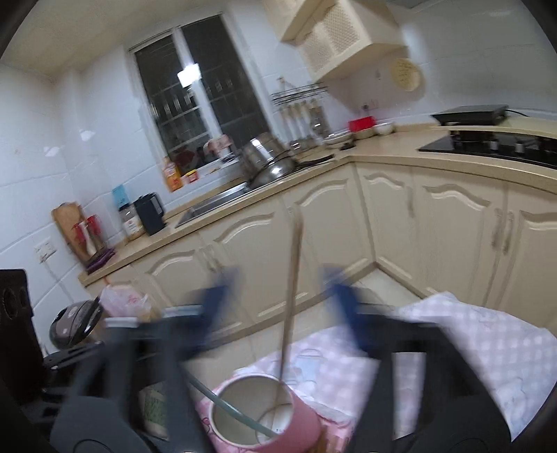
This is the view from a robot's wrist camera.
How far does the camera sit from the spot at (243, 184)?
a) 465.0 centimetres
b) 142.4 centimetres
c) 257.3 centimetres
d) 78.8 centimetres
b
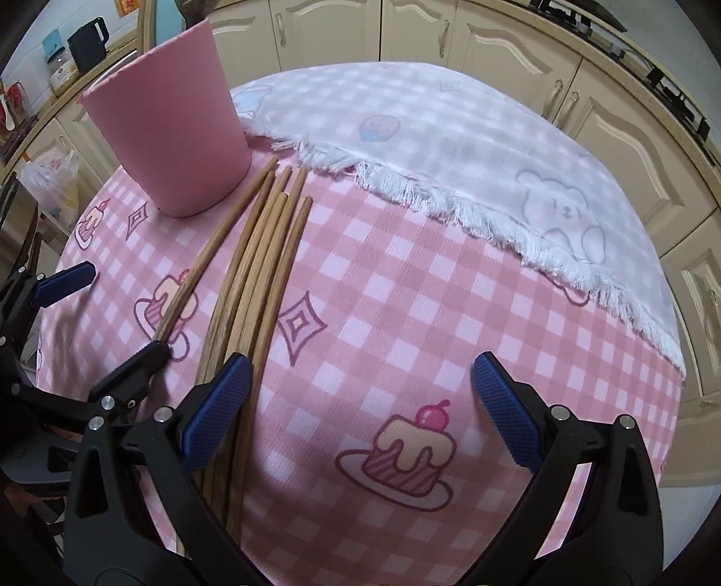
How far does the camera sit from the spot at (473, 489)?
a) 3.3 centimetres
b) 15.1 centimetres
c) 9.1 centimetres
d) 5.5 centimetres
c
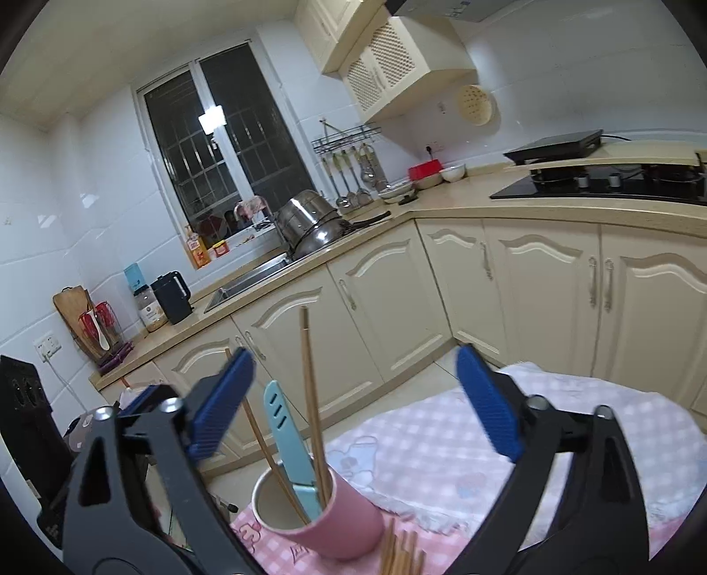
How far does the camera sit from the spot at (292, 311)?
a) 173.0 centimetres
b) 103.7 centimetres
b
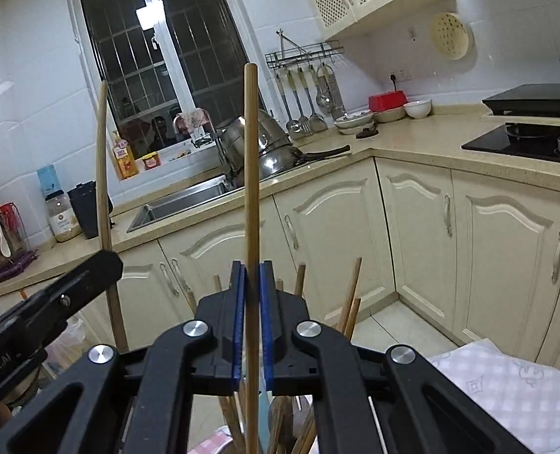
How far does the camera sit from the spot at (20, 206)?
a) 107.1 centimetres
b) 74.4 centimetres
a
